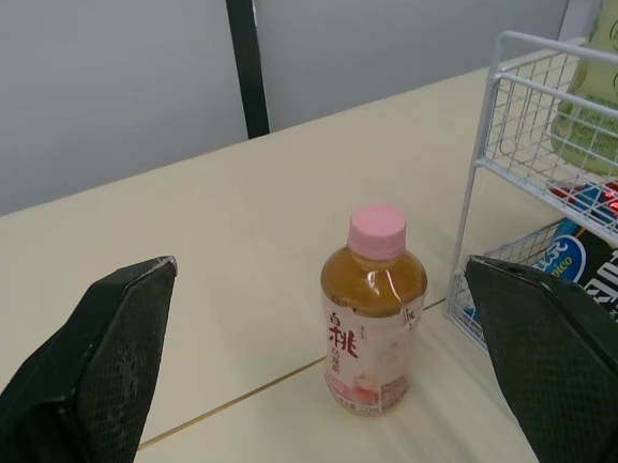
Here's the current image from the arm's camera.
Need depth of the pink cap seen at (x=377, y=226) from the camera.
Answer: About 0.219 meters
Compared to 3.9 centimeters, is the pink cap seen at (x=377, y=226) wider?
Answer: No
